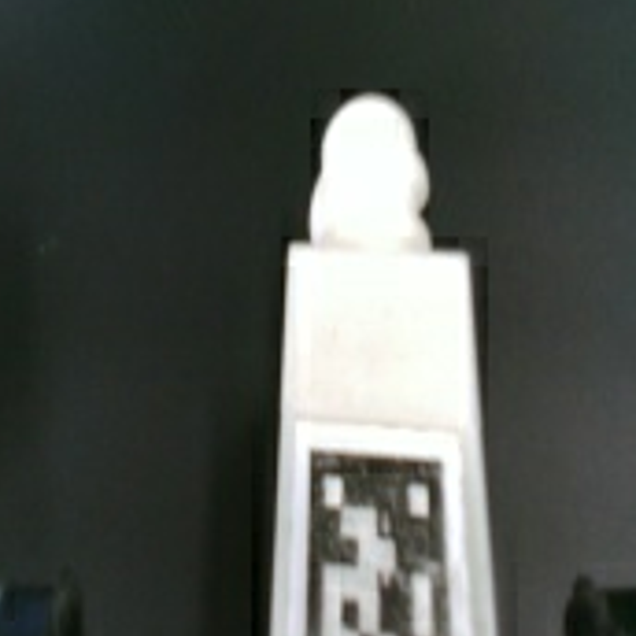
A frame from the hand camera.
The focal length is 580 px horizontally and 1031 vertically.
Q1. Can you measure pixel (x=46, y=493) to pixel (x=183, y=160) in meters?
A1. approx. 0.055 m

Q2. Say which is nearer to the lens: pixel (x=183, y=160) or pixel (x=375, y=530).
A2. pixel (x=375, y=530)

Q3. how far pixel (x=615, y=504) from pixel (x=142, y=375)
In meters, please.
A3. approx. 0.098 m

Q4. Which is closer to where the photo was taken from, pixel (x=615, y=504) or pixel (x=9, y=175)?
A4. pixel (x=615, y=504)

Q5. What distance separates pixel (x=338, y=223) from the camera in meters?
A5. approx. 0.112 m

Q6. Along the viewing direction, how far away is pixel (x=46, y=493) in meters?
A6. approx. 0.117 m

